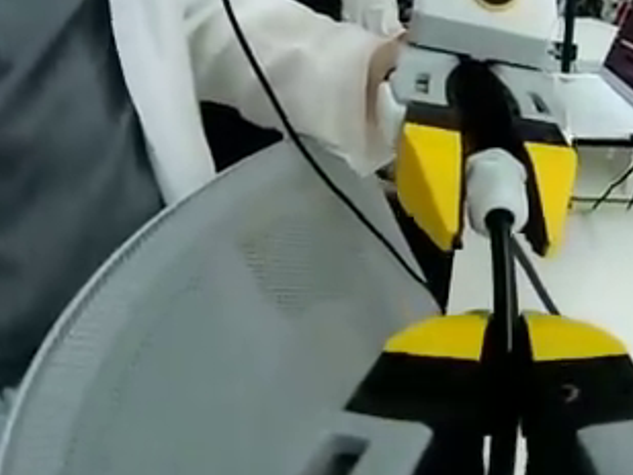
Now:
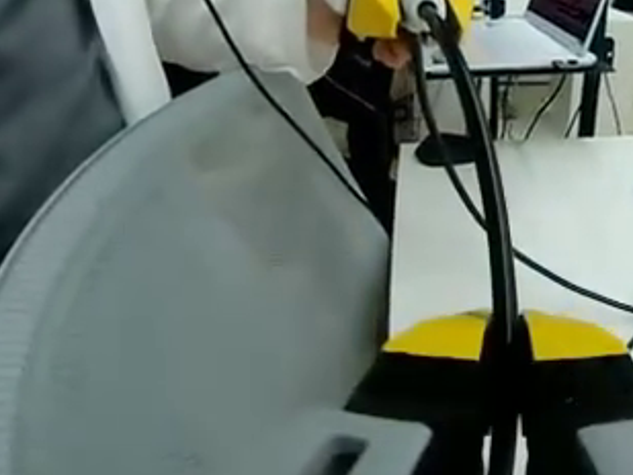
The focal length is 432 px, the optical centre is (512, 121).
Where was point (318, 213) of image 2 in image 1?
[372, 290]
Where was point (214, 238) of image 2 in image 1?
[258, 326]
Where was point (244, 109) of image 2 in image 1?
[296, 185]
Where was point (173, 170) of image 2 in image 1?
[216, 255]
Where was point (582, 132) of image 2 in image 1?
out of view
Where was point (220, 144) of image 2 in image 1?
[270, 222]
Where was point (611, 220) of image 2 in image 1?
out of view
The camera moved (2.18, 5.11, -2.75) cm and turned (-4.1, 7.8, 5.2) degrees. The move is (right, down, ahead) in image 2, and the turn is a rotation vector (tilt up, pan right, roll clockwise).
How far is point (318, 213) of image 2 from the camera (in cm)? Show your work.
In image 1: (372, 290)
Lens distortion: too large to triangulate
Depth ≈ 36.0 cm
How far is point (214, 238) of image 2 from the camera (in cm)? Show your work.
In image 1: (258, 326)
Lens distortion: too large to triangulate
Depth ≈ 22.8 cm
